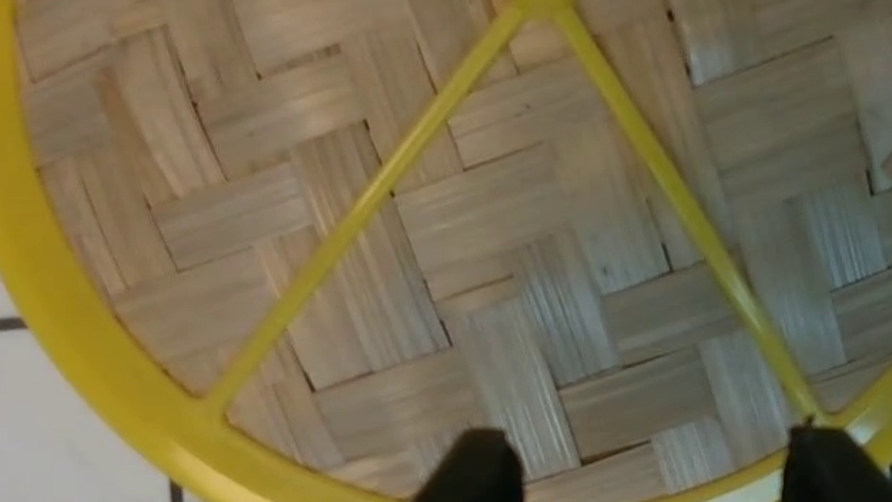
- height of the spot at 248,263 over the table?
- approximately 2.4 centimeters
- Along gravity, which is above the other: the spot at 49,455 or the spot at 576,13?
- the spot at 576,13
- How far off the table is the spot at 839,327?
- approximately 2.4 centimeters
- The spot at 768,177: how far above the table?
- approximately 2.7 centimeters
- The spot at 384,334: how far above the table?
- approximately 2.6 centimeters
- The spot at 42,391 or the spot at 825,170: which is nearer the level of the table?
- the spot at 42,391
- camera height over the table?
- approximately 25.4 centimeters
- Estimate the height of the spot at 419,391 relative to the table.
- approximately 2.5 centimeters
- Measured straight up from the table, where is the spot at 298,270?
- approximately 2.6 centimeters
